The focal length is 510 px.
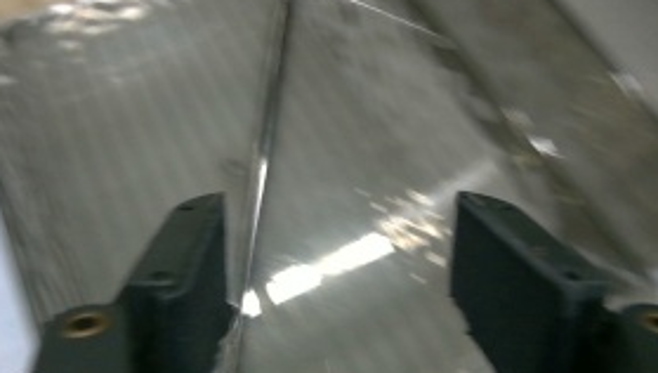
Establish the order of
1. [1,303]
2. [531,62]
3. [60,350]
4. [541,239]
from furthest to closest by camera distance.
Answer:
[531,62] > [1,303] > [541,239] > [60,350]

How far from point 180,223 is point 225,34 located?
19.3cm

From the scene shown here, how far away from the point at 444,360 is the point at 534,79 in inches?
6.04

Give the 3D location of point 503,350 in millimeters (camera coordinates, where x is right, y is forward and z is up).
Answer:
(29, 86, -27)

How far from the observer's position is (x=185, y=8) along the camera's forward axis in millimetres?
267

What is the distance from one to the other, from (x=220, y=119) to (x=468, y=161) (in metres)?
0.118

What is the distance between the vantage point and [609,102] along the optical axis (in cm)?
26.9

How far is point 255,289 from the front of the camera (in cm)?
20.5

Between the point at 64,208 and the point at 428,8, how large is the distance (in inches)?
8.36

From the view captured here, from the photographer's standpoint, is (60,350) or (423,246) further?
(423,246)

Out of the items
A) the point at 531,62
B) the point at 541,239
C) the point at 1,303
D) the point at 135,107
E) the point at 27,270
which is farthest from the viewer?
the point at 531,62

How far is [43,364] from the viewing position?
58 mm

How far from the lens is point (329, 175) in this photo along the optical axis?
0.232 metres

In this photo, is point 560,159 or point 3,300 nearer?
point 3,300

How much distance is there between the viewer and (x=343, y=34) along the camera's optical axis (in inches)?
10.61

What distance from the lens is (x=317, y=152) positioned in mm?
237

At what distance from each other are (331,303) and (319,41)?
13.5 cm

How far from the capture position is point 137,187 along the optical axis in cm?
21.9

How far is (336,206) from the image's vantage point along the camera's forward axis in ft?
0.740

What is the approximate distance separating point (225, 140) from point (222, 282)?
0.487ft

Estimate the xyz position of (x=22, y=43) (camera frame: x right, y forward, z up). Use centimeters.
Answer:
(-15.4, 24.7, 7.2)

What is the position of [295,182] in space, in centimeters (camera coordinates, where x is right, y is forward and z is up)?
(-1.5, 22.8, 0.2)

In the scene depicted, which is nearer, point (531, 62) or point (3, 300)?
point (3, 300)
